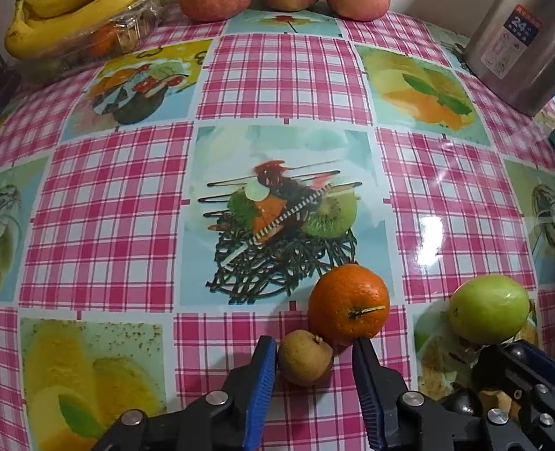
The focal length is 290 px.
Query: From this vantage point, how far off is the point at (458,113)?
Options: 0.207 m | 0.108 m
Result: 0.207 m
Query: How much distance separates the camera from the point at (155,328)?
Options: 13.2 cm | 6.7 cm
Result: 13.2 cm
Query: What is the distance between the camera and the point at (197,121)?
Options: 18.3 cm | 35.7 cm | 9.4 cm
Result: 18.3 cm
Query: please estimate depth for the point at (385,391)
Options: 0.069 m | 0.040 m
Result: 0.069 m
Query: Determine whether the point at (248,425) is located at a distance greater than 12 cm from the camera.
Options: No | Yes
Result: No
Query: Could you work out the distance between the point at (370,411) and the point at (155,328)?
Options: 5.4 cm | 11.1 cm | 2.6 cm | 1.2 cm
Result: 11.1 cm
